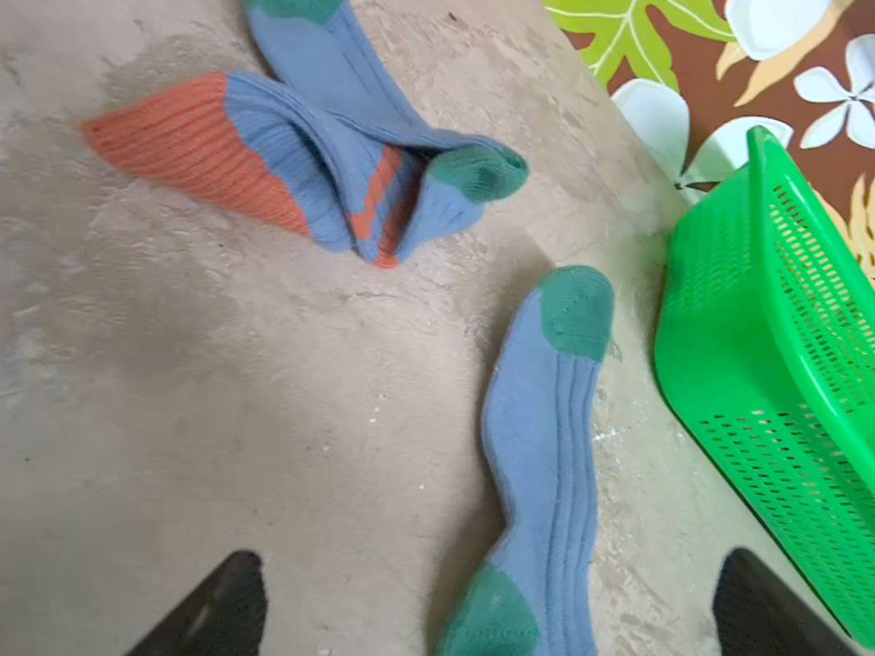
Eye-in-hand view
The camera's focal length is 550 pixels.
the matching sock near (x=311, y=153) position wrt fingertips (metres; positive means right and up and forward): [-0.064, +0.037, +0.123]
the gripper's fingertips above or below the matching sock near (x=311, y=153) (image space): below
